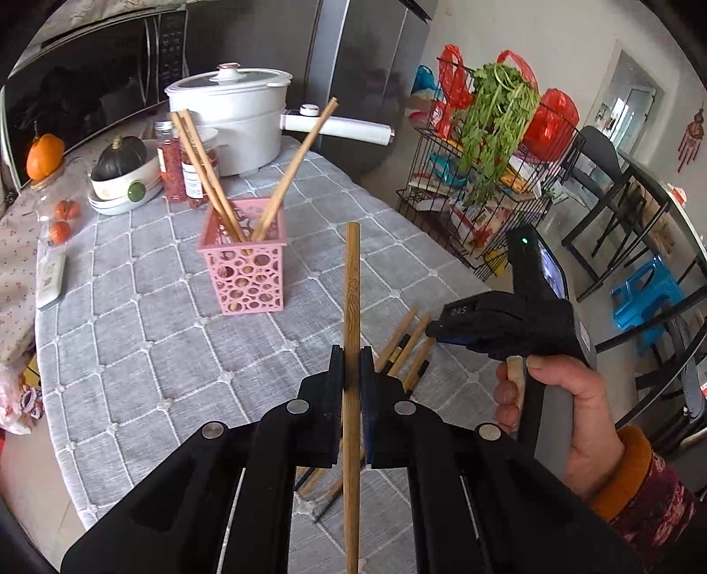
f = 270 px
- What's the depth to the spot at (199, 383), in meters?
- About 0.218 m.
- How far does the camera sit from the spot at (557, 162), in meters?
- About 0.435 m.
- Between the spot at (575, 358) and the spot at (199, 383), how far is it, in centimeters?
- About 30.2 cm.
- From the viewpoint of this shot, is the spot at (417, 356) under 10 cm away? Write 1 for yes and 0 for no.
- 0
